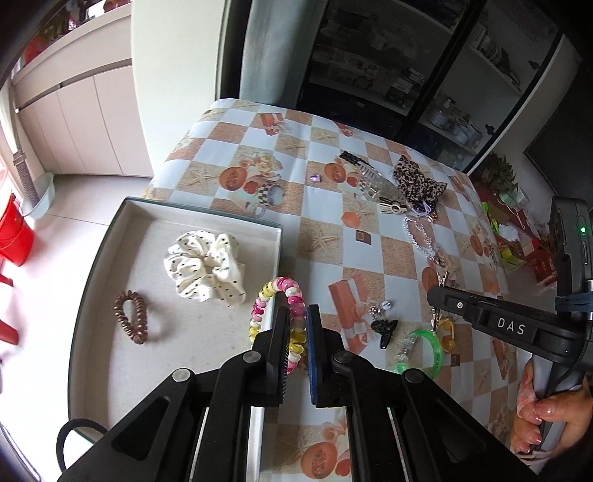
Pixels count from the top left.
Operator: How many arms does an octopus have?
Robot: Eight arms
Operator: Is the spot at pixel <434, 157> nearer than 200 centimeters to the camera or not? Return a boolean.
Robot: True
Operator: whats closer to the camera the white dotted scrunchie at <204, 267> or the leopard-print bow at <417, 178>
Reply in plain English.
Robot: Pretty sure it's the white dotted scrunchie.
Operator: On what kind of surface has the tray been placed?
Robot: It rests on a table covered with a patterned cloth.
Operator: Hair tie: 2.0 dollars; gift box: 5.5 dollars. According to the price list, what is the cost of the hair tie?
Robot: 2.0 dollars
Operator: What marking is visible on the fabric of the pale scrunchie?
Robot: Small dark spots
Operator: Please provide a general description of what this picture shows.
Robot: A black gripper holds a colourful beaded loop near a shallow tray, with various hair accessories and trinkets nearby.
